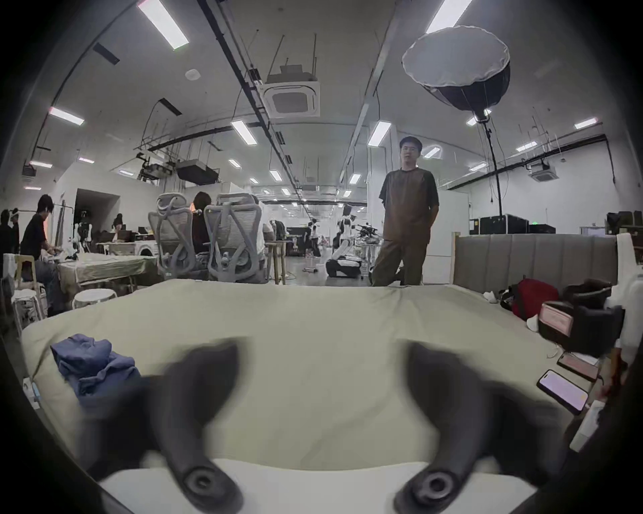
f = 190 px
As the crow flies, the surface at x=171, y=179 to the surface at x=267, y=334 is 27 feet.
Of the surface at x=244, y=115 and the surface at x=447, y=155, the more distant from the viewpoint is the surface at x=447, y=155.
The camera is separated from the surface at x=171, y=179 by 18 feet.
